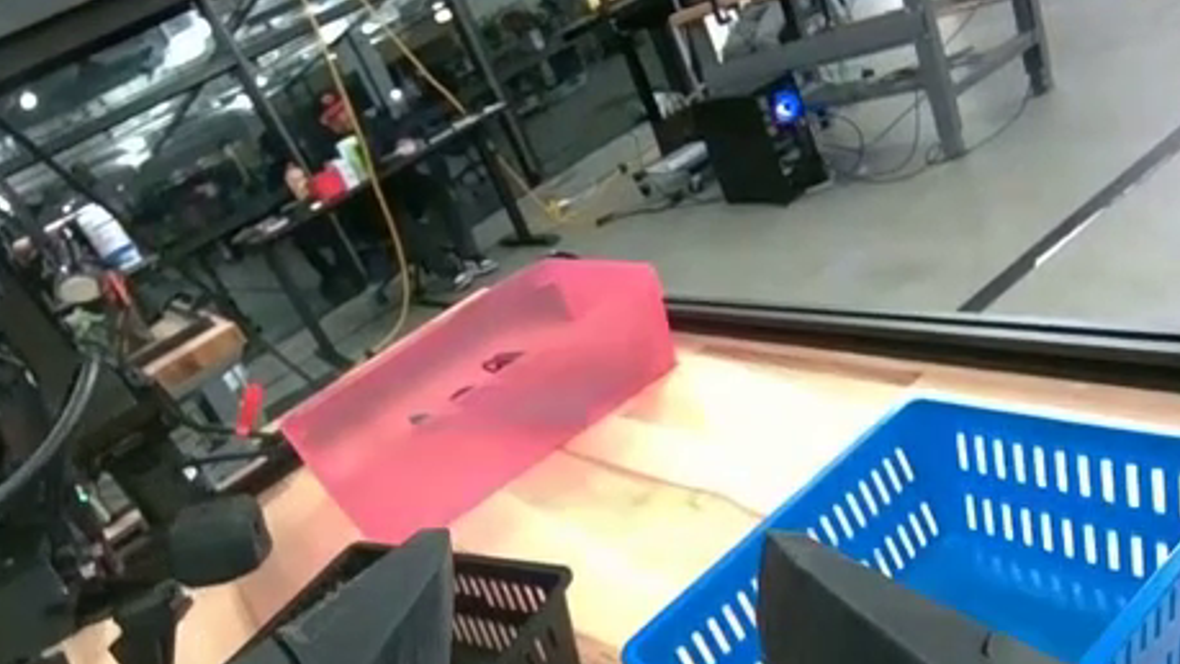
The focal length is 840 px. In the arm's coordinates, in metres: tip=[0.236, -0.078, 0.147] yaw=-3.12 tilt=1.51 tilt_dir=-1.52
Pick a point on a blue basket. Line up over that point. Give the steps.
Blue basket: at (983, 577)
Spot straight below the gripper: below the image
Gap right in the image ≈ 0.078 m
Gap up in the image ≈ 0.155 m
Image right, in the arm's axes = (cos(yaw), sin(yaw)) = (cos(-3.12), sin(-3.12)) = (-1.000, -0.022)
Image up, in the arm's axes = (-sin(yaw), cos(yaw)) = (0.022, -1.000)
Move = gap right × image right + gap up × image up = 0.078 × (-1.000, -0.022) + 0.155 × (0.022, -1.000) = (-0.075, -0.157) m
New position = tip + move = (0.236, -0.078) + (-0.075, -0.157) = (0.161, -0.235) m
Length of the move = √((-0.075)² + (-0.157)²) = 0.174 m
Already lined up (within 0.02 m)? 0.174 ≥ 0.02, so no
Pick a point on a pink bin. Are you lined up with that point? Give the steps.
Pink bin: at (482, 397)
Spot straight below the gripper: below the image
Gap right in the image ≈ -0.101 m
Gap up in the image ≈ 0.372 m
Image right, in the arm's axes = (cos(yaw), sin(yaw)) = (cos(-3.12), sin(-3.12)) = (-1.000, -0.022)
Image up, in the arm's axes = (-sin(yaw), cos(yaw)) = (0.022, -1.000)
Move = gap right × image right + gap up × image up = -0.101 × (-1.000, -0.022) + 0.372 × (0.022, -1.000) = (0.109, -0.370) m
New position = tip + move = (0.236, -0.078) + (0.109, -0.370) = (0.345, -0.448) m
Length of the move = √(0.109² + (-0.370)²) = 0.386 m
Lined up (within 0.02 m)? 0.386 ≥ 0.02, so no
